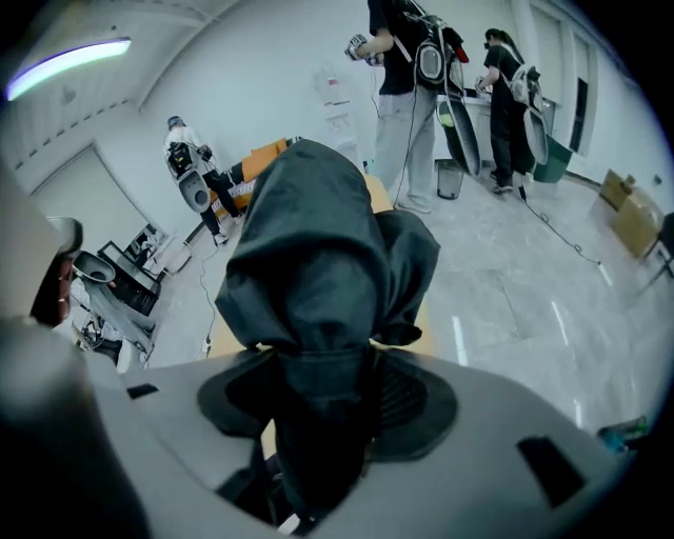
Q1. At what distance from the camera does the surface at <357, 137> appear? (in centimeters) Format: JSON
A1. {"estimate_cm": 140.0}

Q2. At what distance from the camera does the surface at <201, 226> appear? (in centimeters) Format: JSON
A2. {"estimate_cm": 245.7}

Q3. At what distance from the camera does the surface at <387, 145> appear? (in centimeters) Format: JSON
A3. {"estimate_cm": 77.0}

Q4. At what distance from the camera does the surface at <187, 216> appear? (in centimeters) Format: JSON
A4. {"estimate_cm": 217.4}

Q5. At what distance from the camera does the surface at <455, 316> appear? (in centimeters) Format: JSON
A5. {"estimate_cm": 57.4}

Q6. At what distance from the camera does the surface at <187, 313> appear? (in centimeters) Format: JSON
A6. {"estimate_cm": 116.5}

